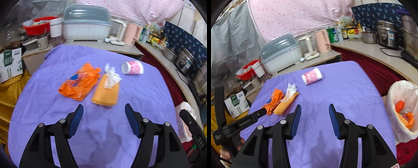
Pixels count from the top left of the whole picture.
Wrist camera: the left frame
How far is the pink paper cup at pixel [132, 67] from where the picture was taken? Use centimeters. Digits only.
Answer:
31.2
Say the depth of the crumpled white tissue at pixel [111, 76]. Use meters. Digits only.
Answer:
0.270
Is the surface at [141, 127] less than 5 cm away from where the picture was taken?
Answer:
No
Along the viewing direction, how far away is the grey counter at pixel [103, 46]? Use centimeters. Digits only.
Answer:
55.4
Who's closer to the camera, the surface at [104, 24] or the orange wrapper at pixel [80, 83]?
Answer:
orange wrapper at pixel [80, 83]
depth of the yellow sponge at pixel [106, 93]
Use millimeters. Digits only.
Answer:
214
